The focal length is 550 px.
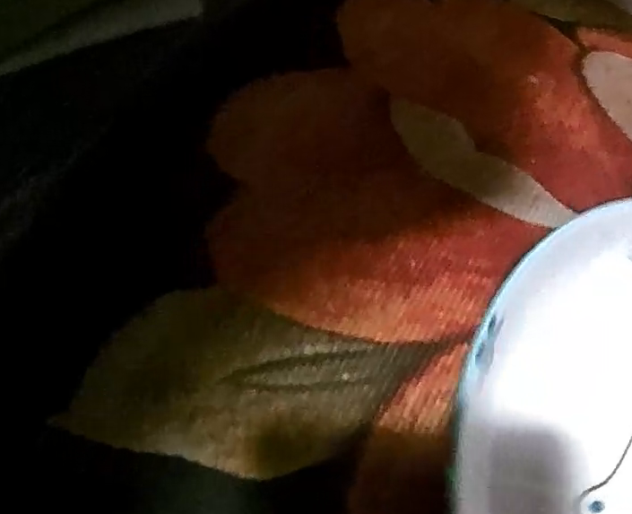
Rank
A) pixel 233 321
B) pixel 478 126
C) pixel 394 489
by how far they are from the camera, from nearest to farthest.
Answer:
pixel 394 489
pixel 233 321
pixel 478 126

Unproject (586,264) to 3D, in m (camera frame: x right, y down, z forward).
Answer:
(0.076, -0.001, 0.145)

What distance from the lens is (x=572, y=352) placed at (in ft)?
0.467

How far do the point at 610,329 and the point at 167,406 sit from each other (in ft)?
0.428

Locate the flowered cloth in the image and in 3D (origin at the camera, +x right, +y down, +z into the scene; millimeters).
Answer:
[402, 225], at (28, -11, 179)

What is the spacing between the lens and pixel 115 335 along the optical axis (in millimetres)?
154

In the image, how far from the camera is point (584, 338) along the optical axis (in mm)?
144

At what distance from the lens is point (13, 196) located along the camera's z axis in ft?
0.580

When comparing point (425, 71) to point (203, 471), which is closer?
point (203, 471)

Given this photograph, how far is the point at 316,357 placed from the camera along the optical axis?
15.4 centimetres

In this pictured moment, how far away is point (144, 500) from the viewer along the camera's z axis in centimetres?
13.1

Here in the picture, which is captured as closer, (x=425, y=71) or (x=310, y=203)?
(x=310, y=203)

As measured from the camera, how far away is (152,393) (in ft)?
0.480

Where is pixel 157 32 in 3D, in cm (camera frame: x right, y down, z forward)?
(-7.0, -10.0, 22.1)

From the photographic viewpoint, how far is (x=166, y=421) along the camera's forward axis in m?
0.143

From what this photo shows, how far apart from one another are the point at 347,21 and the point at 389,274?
0.426 ft

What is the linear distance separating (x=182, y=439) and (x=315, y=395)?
0.127ft

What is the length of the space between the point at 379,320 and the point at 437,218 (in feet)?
0.144
